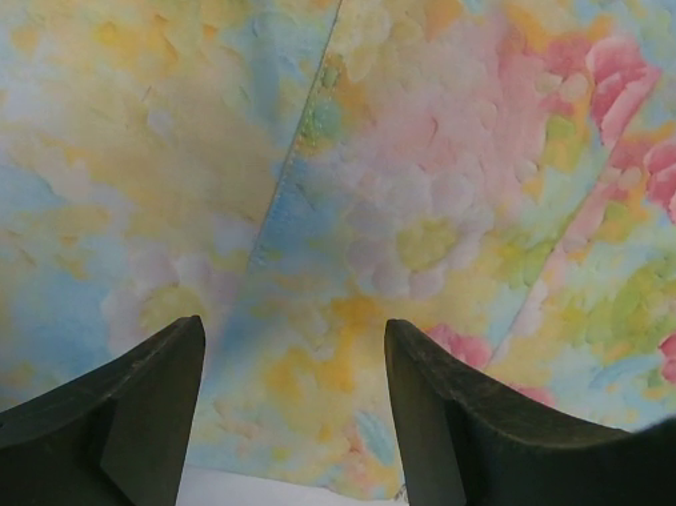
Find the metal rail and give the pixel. There isn't a metal rail in this view.
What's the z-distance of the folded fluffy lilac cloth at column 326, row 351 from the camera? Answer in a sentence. This photo doesn't show any folded fluffy lilac cloth.
Where in the image do you see the cloth, and how far from the camera (in centimeters)? column 418, row 145, 17.3 cm
Which one's further back, the spot at pixel column 520, row 32 or the spot at pixel column 322, row 305? Answer in a sentence. I'd go with the spot at pixel column 322, row 305.
Compute the depth of the spot at pixel column 54, row 329 in camera coordinates. Answer in a sentence. The depth is 18.2 cm.
